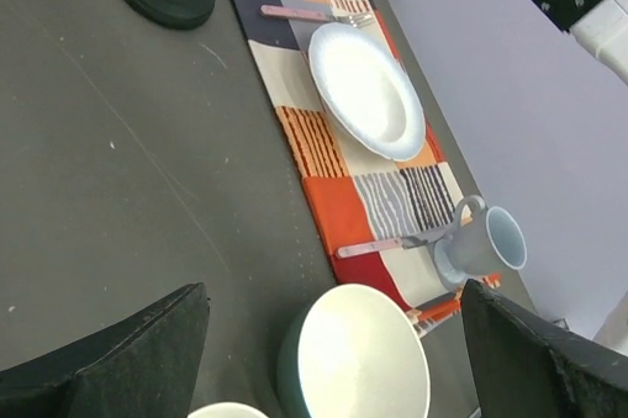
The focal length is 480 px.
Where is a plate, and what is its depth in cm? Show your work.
Position in the image: (365, 89)
Edge pixels: (312, 36), (422, 146)
Span in pixels = √((422 − 312)² + (146 − 36)²) = 156 px
Physical span ≈ 20.8 cm
Depth = focal length × physical span ÷ span in pixels = 480 × 20.8 ÷ 156 = 64.0 cm
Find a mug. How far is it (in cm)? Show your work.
Position in the image: (489, 244)
Edge pixels: (434, 249), (518, 226)
Span in pixels = √((518 − 434)² + (249 − 226)²) = 87 px
Physical span ≈ 11.5 cm
Depth = focal length × physical span ÷ span in pixels = 480 × 11.5 ÷ 87 = 63.4 cm
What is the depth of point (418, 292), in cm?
60.9
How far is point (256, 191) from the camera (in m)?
0.506
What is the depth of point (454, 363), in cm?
61.3
